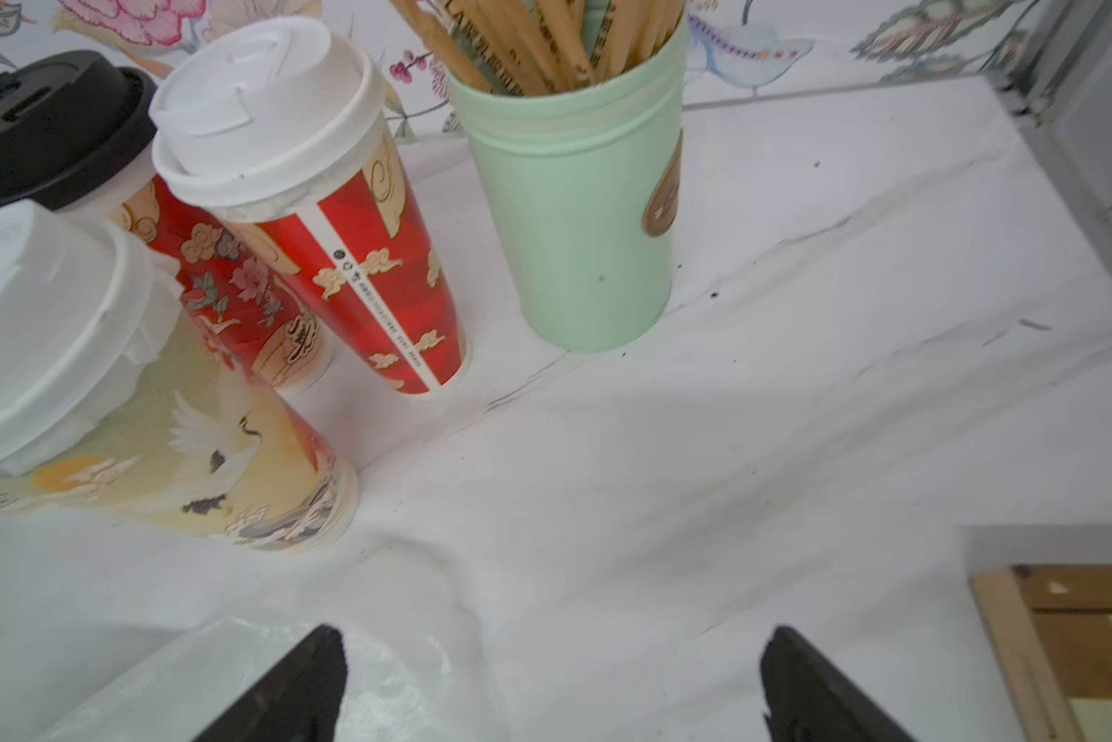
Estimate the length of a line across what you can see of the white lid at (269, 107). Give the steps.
Physical size ≈ 8.6 cm
Edge pixels: (153, 148), (376, 70)
Apparent size = sqrt((376 - 153)^2 + (148 - 70)^2) = 236 px
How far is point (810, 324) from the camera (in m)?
0.29
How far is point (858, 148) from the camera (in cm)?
35.4
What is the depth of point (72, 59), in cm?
20.4
